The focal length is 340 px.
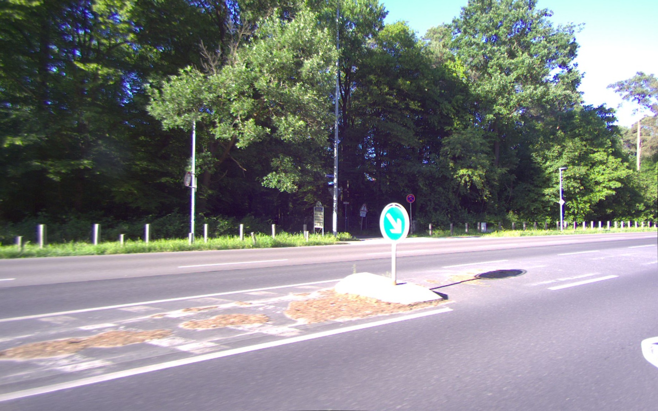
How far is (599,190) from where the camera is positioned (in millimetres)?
33605

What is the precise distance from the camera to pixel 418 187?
30.3 meters

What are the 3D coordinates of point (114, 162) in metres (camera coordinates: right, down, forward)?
(-11.86, -2.36, 18.40)

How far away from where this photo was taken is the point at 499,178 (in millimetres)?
33425

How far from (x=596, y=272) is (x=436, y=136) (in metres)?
24.0

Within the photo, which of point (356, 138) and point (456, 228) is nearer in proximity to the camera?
point (456, 228)

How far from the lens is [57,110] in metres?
14.7

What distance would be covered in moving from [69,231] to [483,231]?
73.7 feet

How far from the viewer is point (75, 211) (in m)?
16.1

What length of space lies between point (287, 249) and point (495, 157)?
28803mm

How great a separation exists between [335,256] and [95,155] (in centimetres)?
1443

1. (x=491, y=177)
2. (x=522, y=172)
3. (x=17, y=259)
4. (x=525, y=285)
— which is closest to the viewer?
(x=525, y=285)

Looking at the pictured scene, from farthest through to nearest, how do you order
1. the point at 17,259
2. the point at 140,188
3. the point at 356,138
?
the point at 356,138, the point at 140,188, the point at 17,259

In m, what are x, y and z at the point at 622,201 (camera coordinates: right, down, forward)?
(33.32, -0.71, 38.68)

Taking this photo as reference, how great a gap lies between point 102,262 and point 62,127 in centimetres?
1235

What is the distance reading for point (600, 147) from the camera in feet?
112

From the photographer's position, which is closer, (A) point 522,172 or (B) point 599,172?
(B) point 599,172

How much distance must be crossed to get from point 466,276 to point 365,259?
2945 millimetres

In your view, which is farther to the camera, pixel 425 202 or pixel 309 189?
pixel 309 189

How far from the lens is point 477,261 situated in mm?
9573

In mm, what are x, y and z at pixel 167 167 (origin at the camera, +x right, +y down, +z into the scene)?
(-8701, -2048, 17928)

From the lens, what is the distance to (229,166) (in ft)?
70.0

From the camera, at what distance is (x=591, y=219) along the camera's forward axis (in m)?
41.3
